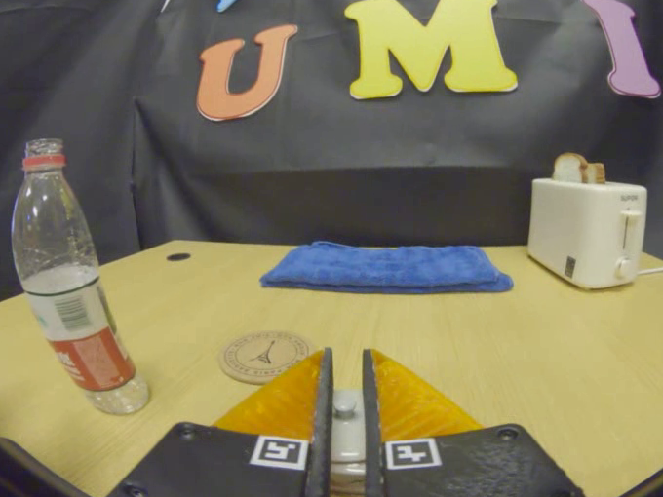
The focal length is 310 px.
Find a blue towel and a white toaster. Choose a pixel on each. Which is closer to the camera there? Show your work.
Blue towel: at (323, 265), depth ≈ 47.0 cm
White toaster: at (587, 219), depth ≈ 33.7 cm
Depths: 33.7 < 47.0
Closer: white toaster
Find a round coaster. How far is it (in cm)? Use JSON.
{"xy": [257, 356], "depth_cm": 24.5}
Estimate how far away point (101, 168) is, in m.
0.75
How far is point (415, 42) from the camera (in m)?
0.58
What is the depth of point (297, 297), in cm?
40.0
